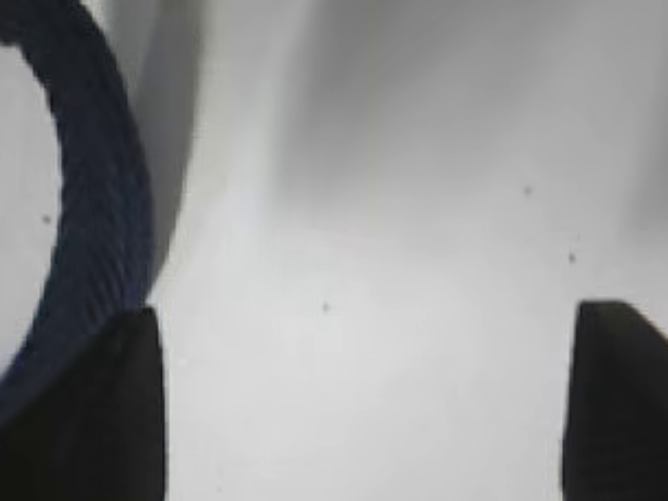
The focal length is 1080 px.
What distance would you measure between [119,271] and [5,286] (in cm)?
2.5

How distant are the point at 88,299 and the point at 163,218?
1.7 cm

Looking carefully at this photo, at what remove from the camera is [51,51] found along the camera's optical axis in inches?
6.12

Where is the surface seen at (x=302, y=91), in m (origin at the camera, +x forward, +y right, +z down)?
(0.156, -0.005, -0.023)

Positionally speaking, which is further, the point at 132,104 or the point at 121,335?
the point at 132,104

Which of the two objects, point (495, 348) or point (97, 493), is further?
point (495, 348)

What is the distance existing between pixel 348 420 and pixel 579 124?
0.200 ft

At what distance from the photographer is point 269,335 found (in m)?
0.173

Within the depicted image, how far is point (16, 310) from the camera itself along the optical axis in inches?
7.11

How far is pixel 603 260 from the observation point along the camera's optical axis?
156 millimetres

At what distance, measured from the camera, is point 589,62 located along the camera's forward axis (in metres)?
0.146

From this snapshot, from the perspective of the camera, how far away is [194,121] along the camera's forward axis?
0.530 feet

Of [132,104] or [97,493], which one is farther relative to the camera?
[132,104]

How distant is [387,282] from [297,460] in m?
0.036

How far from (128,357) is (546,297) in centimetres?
7.5

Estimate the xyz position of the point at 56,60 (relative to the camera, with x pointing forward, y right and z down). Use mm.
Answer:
(156, -40, -28)

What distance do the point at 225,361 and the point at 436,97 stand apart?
0.056 metres

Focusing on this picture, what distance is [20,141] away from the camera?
0.169m

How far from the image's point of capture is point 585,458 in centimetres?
11.3

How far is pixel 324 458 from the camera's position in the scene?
0.179 m

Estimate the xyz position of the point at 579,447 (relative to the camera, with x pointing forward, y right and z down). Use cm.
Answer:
(11.5, 2.6, 2.1)
